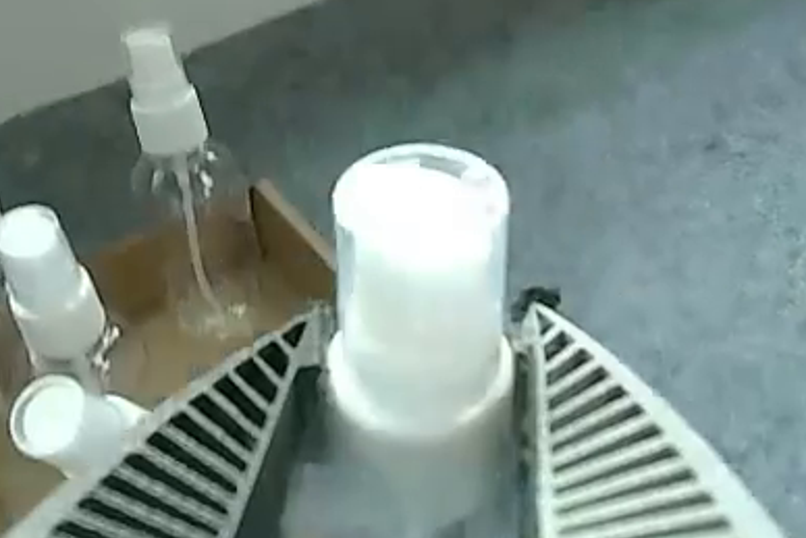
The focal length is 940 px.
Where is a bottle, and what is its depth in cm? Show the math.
Position in the image: (190, 187)
Opposite edges: (136, 202), (238, 166)
Span in pixels = sqrt((238 - 136)^2 + (202 - 166)^2) = 108 px
True span ≈ 3.8 cm
Depth = focal length * true span / span in pixels = 940 * 3.8 / 108 = 33.1 cm
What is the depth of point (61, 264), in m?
0.245
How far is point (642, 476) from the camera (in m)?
0.096
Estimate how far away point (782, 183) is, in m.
0.433
